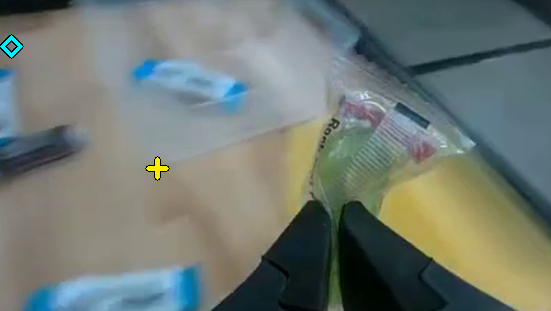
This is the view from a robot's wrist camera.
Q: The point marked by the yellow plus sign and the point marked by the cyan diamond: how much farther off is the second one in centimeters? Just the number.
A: 7.6
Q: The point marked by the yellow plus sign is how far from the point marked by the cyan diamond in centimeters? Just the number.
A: 20.2
